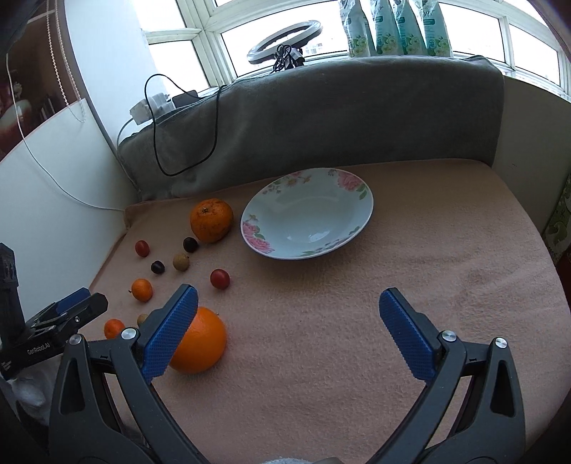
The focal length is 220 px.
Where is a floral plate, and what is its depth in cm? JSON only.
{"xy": [308, 213], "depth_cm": 31.0}
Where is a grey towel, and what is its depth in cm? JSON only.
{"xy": [375, 108], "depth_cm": 27.2}
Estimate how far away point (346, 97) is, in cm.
26.8
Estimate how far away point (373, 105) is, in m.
0.27
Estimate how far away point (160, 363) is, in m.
0.06
